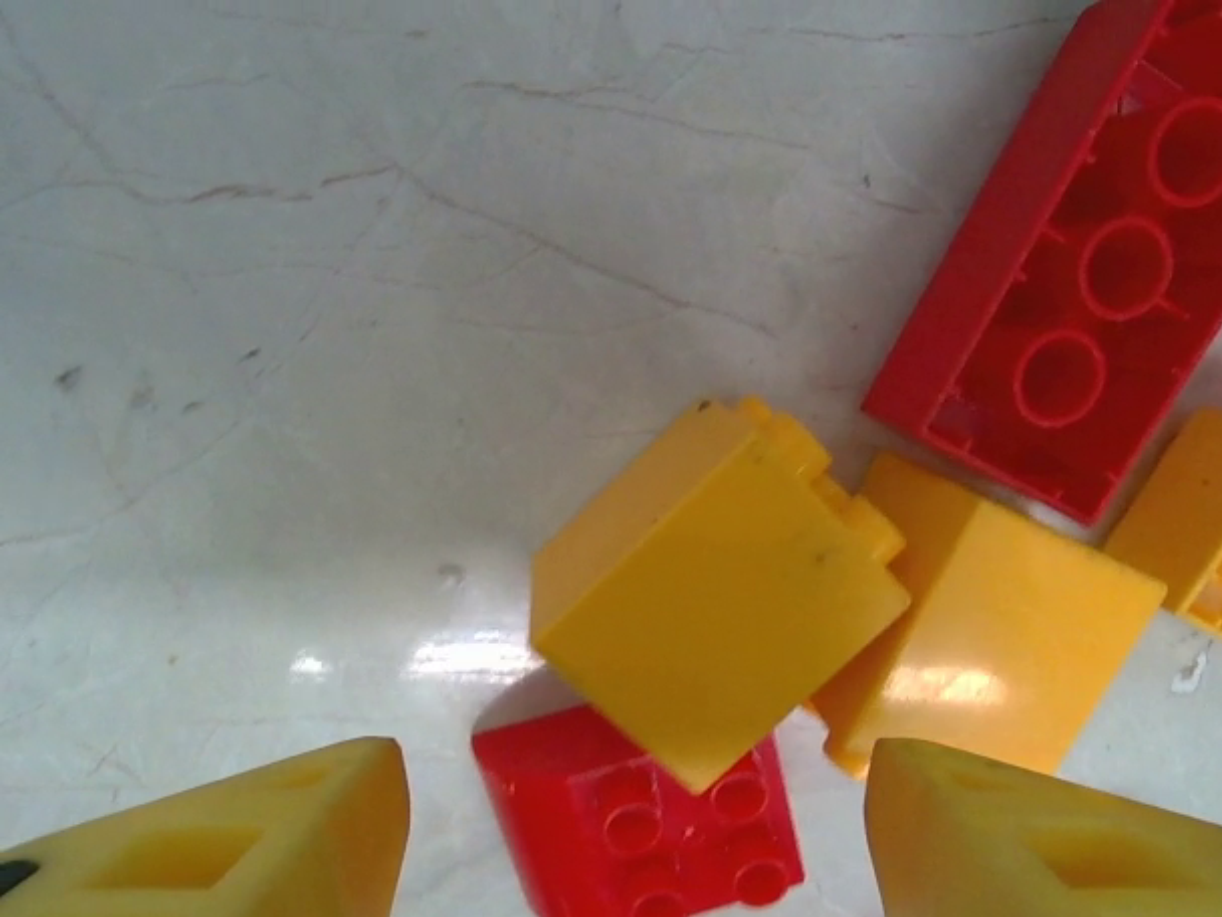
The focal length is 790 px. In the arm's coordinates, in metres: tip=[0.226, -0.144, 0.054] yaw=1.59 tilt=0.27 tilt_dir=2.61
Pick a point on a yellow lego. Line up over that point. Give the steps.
Yellow lego: pixel (720, 578)
Spot straight below the gripper: (628, 746)
Gap right in the image ≈ 0.011 m
Gap up in the image ≈ 0.022 m
Image right, in the arm's axes = (cos(yaw), sin(yaw)) = (cos(1.59), sin(1.59)) = (-0.019, 1.000)
Image up, in the arm's axes = (-sin(yaw), cos(yaw)) = (-1.000, -0.019)
Move = gap right · image right + gap up · image up = 0.011 · (-0.019, 1.000) + 0.022 · (-1.000, -0.019) = (-0.022, 0.011) m
Goal = tip + move = (0.226, -0.144) + (-0.022, 0.011) = (0.204, -0.133) m
Length of the move = √((-0.022)² + 0.011²) = 0.025 m
Already lined up (within 0.02 m)? 0.025 ≥ 0.02, so no
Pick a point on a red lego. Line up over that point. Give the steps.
Red lego: pixel (1118, 230)
Spot straight below the gripper: (628, 746)
Gap right in the image ≈ 0.066 m
Gap up in the image ≈ 0.065 m
Image right, in the arm's axes = (cos(yaw), sin(yaw)) = (cos(1.59), sin(1.59)) = (-0.019, 1.000)
Image up, in the arm's axes = (-sin(yaw), cos(yaw)) = (-1.000, -0.019)
Move = gap right · image right + gap up · image up = 0.066 · (-0.019, 1.000) + 0.065 · (-1.000, -0.019) = (-0.066, 0.065) m
Goal = tip + move = (0.226, -0.144) + (-0.066, 0.065) = (0.160, -0.079) m
Length of the move = √((-0.066)² + 0.065²) = 0.093 m
Already lined up (within 0.02 m)? 0.093 ≥ 0.02, so no
